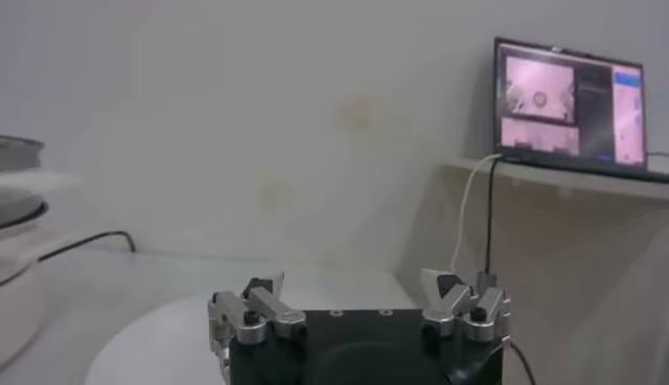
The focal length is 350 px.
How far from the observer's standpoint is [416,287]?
2.475 ft

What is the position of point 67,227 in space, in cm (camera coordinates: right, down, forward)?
(-51.7, 5.9, 65.5)

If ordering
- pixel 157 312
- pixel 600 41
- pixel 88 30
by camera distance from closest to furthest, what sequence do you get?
pixel 157 312 < pixel 88 30 < pixel 600 41

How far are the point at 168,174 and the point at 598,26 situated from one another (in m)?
0.929

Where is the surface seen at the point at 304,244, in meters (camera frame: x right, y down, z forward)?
(-0.070, 0.099, 0.722)

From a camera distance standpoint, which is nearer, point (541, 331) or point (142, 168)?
point (142, 168)

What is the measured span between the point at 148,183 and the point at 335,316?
0.618 meters

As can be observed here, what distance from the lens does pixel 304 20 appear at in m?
0.647

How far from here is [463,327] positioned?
0.153 m

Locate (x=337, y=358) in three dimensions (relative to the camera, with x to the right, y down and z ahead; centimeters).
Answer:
(0.0, 6.3, 13.4)

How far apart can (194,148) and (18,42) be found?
0.330 metres

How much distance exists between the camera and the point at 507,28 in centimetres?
70.2

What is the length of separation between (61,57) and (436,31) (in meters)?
0.690

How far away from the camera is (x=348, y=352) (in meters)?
0.137

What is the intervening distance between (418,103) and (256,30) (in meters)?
0.341

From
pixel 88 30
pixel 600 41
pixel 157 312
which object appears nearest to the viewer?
pixel 157 312

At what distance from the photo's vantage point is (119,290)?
0.528 meters

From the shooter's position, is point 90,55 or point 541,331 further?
point 541,331

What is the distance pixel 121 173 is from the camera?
0.650 meters

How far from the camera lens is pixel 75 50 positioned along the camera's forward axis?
604 millimetres

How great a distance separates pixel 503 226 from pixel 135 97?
0.753 meters

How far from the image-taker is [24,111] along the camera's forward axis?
0.610 m

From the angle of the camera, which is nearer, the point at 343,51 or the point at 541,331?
the point at 343,51
